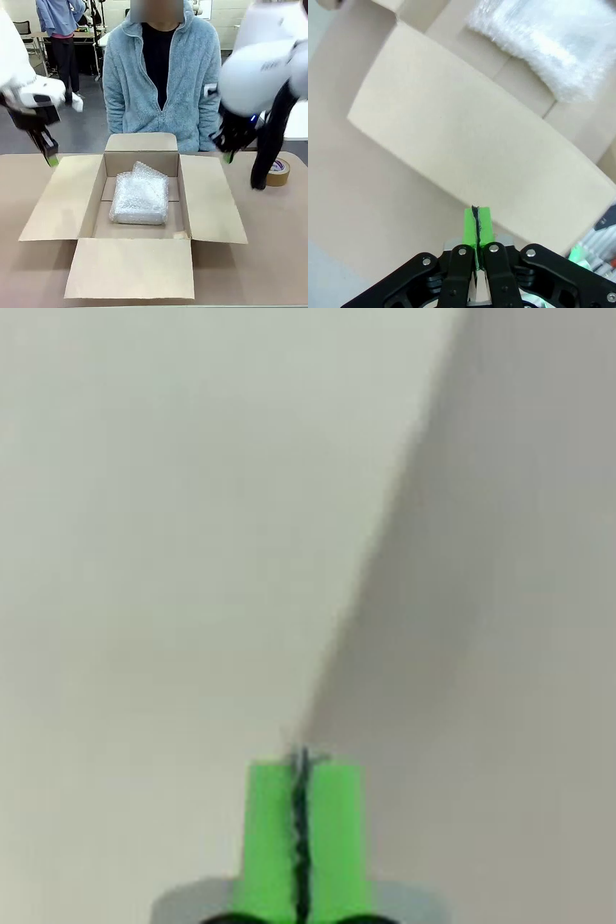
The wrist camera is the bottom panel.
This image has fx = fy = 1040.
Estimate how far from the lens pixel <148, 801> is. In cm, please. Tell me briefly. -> About 29.3 cm from the camera.
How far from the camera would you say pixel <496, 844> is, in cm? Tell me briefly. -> About 40.9 cm.
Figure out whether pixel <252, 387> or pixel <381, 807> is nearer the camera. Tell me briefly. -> Pixel <252, 387> is closest.
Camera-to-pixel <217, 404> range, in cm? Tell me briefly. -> The camera is 26.0 cm from pixel <217, 404>.
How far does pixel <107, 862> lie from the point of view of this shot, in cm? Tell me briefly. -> 29.7 cm.
